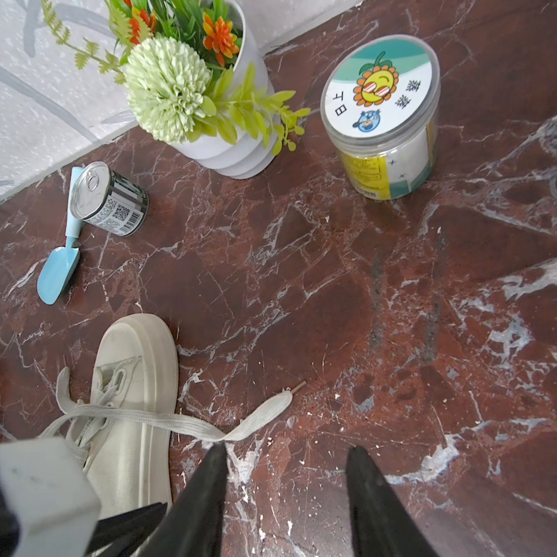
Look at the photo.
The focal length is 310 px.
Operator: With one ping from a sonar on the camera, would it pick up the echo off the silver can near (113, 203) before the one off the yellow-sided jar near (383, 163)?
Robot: no
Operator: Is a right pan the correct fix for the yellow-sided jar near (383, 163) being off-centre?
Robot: yes
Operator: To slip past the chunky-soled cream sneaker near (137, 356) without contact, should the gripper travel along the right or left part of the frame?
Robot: right
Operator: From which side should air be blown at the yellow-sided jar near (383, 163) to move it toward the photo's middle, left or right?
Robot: right
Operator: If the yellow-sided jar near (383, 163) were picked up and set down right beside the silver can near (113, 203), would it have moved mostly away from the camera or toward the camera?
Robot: away from the camera
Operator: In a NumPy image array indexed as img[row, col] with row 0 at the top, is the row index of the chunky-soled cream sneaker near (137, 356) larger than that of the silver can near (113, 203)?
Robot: yes
